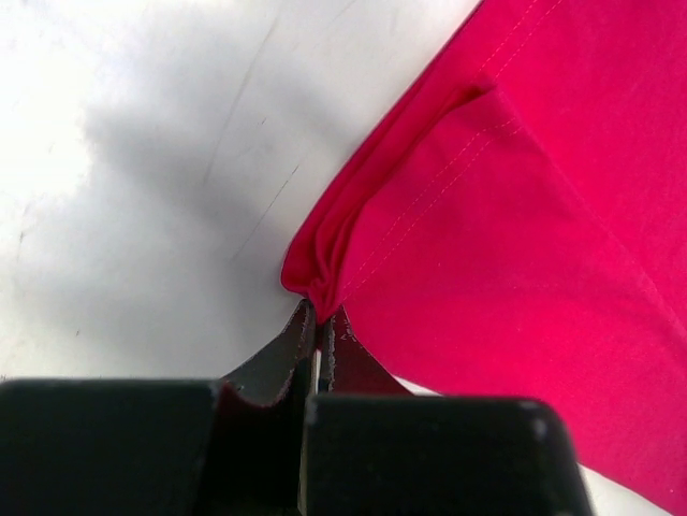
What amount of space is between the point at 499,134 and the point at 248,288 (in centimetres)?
10.9

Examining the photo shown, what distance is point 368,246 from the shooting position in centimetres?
15.7

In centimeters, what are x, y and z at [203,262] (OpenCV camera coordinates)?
(-4.6, 0.1, 13.9)

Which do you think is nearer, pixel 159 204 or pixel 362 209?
pixel 159 204

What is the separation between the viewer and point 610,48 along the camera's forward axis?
0.164 meters

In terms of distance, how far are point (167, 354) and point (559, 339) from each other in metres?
0.189

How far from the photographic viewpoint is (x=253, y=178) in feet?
0.437

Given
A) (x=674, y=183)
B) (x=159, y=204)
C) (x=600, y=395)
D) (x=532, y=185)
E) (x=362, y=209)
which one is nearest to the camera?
(x=159, y=204)

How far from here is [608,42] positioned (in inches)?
6.39

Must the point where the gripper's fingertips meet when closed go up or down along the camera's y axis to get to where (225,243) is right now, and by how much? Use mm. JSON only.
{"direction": "up", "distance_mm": 23}

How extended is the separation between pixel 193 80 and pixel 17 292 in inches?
3.17

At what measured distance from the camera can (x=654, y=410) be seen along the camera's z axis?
0.275 metres

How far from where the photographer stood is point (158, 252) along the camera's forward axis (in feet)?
0.433

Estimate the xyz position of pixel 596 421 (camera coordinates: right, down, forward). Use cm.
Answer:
(16.0, 10.1, 26.1)

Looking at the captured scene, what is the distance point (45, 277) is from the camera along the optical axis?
123 millimetres

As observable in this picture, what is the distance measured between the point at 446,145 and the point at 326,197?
4.9cm

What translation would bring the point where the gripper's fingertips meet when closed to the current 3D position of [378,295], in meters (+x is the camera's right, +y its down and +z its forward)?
(0.021, -0.004, 0.020)

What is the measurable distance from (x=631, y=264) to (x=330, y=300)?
163 millimetres

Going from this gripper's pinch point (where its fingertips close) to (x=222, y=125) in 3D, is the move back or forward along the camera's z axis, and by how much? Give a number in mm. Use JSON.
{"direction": "back", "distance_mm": 26}

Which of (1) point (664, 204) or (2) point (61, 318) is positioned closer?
(2) point (61, 318)

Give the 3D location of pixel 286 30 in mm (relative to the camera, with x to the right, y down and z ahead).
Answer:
(-16, -65, 119)

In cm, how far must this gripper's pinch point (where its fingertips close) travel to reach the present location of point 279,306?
1.9

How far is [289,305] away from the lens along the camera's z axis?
0.158m

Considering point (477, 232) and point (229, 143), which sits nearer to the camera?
point (229, 143)

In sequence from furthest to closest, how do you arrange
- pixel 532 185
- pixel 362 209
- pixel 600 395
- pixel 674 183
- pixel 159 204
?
pixel 600 395, pixel 674 183, pixel 532 185, pixel 362 209, pixel 159 204

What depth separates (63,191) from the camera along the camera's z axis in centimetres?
11.5

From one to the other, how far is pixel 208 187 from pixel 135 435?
0.352ft
